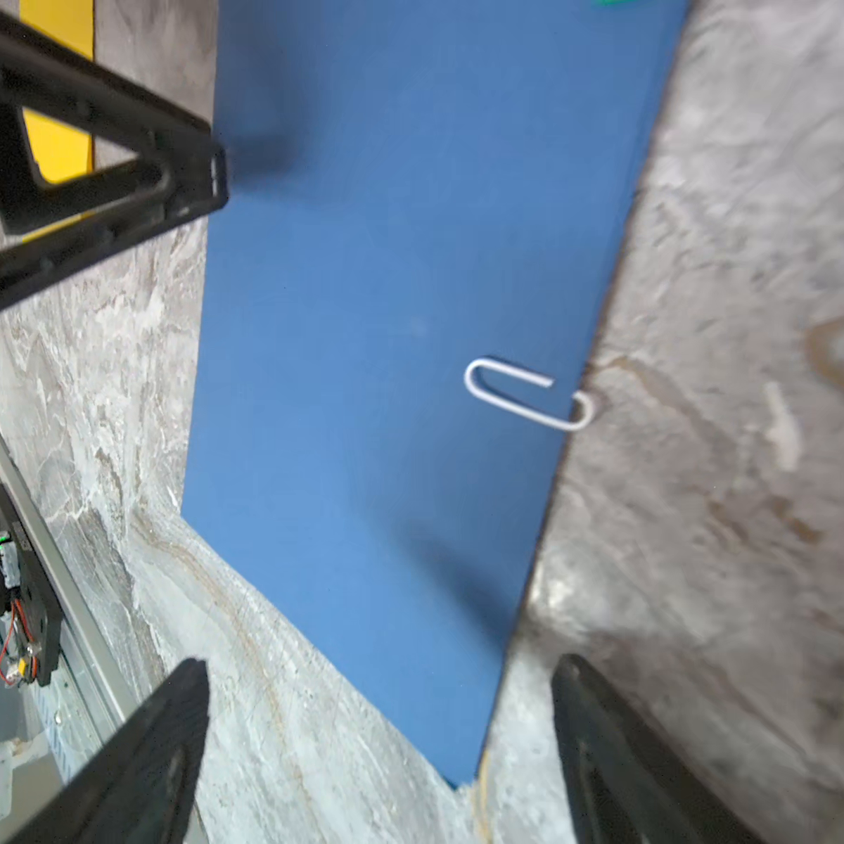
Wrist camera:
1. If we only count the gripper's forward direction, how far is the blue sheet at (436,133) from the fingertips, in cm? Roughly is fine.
7 centimeters.
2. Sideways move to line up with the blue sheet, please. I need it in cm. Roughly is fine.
1 centimeter right.
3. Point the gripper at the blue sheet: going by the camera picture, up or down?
Up.
